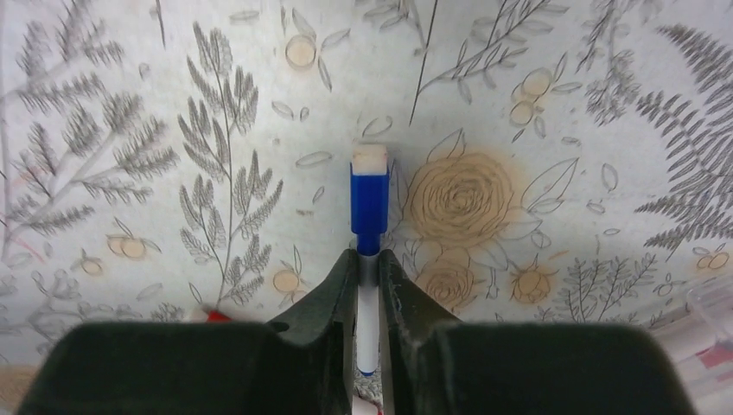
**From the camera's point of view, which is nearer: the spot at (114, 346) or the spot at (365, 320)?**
The spot at (114, 346)

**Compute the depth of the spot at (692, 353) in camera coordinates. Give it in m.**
0.169 m

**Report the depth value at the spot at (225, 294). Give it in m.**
0.157 m

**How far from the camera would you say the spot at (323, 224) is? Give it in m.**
0.144 m

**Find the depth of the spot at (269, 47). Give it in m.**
0.114 m

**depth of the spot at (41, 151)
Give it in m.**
0.124 m

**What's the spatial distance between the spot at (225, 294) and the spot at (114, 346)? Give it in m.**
0.133 m

